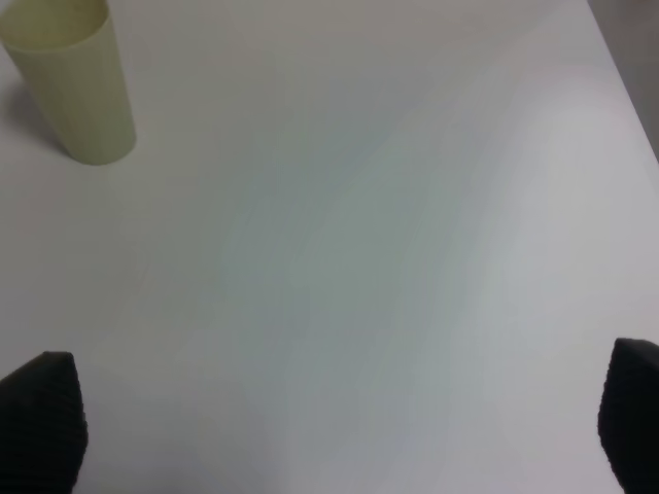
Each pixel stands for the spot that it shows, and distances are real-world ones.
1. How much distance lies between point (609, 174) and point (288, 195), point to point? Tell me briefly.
Straight line: 26.3 cm.
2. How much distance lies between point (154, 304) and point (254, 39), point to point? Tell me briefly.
Straight line: 29.6 cm.
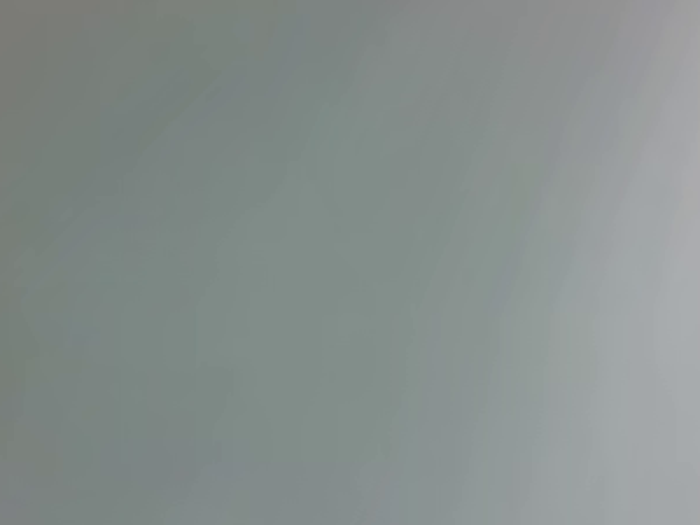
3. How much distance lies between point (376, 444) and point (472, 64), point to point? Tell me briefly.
Straight line: 16.8 cm.
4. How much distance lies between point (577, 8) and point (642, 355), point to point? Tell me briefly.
Straight line: 15.9 cm.
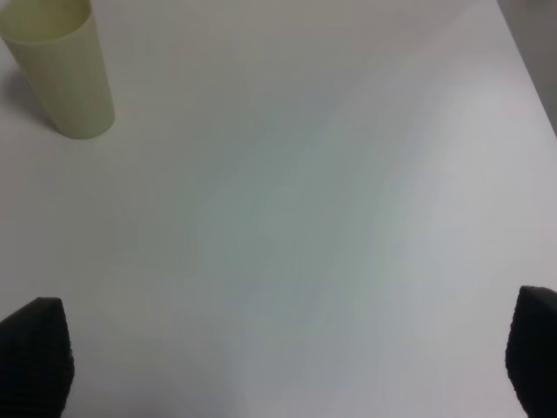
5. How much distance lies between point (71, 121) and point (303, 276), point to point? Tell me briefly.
Straight line: 23.4 cm.
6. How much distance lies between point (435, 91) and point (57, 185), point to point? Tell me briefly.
Straight line: 38.1 cm.
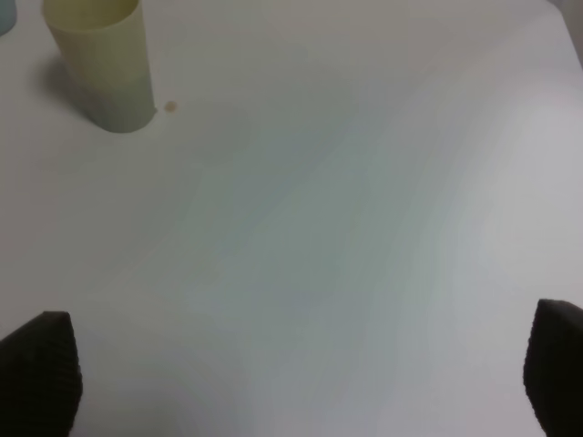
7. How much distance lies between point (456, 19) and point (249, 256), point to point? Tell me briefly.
Straight line: 40.4 cm.
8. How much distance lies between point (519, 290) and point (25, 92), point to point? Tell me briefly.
Straight line: 45.0 cm.
